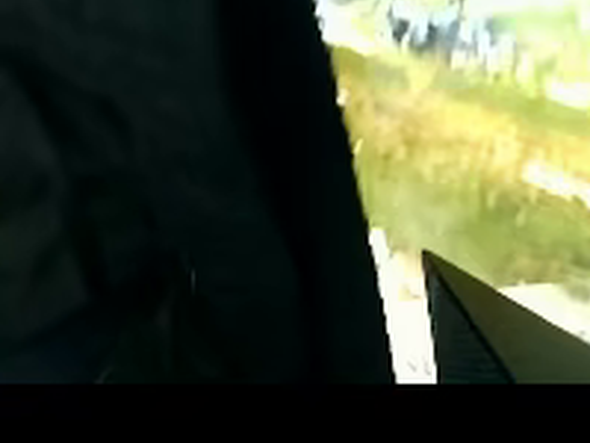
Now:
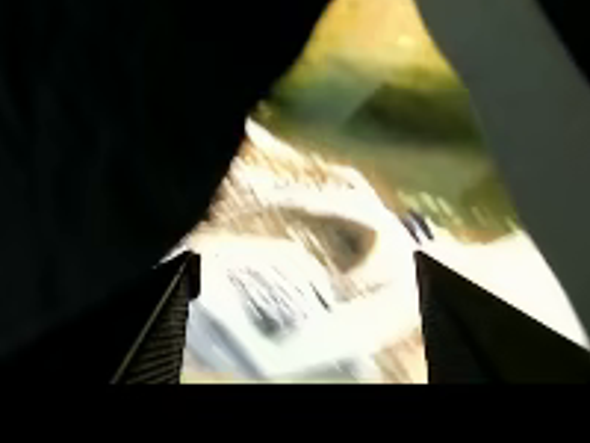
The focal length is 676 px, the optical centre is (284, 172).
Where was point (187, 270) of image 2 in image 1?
on the gripper
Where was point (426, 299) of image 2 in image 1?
on the gripper
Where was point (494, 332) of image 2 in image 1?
on the gripper
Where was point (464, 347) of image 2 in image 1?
on the gripper
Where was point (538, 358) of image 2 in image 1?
on the gripper
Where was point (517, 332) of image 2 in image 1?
on the gripper
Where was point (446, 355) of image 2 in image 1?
on the gripper
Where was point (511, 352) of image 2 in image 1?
on the gripper
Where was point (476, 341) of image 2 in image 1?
on the gripper
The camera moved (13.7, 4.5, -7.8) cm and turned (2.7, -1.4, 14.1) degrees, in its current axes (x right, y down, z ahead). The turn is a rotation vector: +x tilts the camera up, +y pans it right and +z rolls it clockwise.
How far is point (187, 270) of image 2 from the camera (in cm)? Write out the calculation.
Match in image 1: it moves with the camera, so can't triangulate
Estimated depth ≈ 14.6 cm
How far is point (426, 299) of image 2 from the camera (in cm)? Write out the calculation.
Match in image 1: it moves with the camera, so can't triangulate
Estimated depth ≈ 15.2 cm
